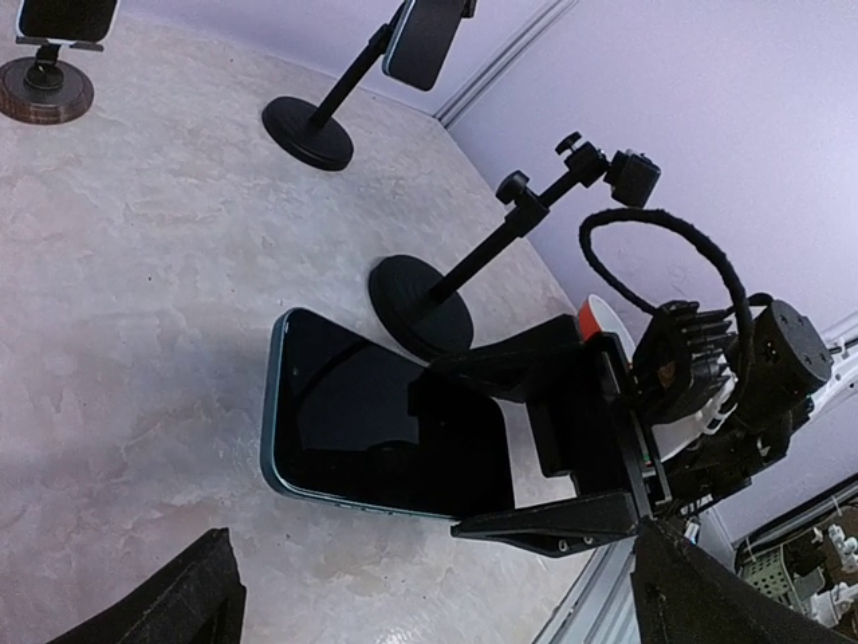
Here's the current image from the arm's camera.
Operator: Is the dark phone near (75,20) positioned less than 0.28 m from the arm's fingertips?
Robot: no
